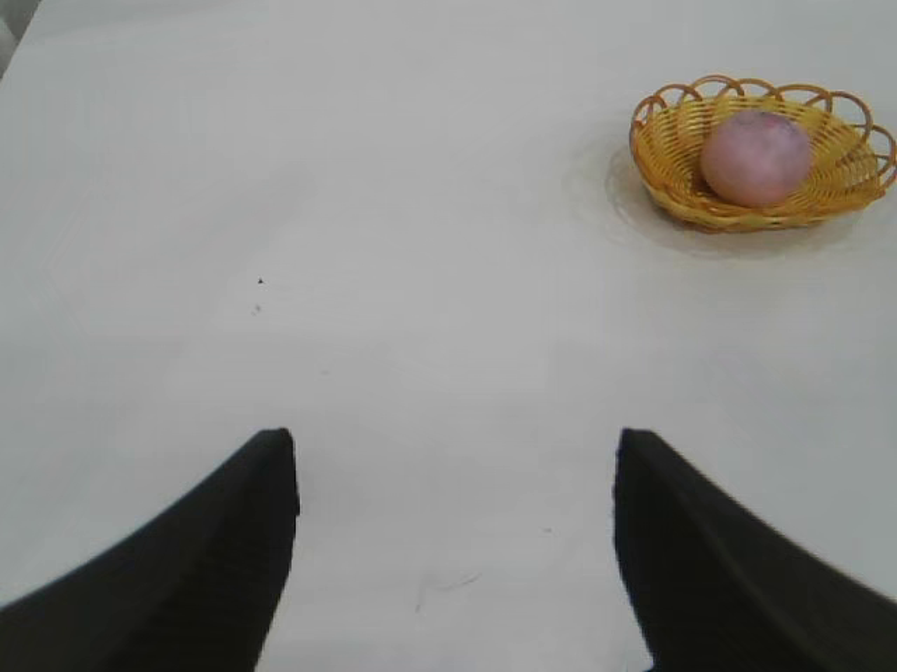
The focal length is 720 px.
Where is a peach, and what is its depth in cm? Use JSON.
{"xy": [756, 157], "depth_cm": 38.9}
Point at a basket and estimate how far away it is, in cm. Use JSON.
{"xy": [669, 154], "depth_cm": 43.3}
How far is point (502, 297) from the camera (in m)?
0.37
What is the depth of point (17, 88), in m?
0.45
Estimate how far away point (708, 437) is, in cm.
32.7
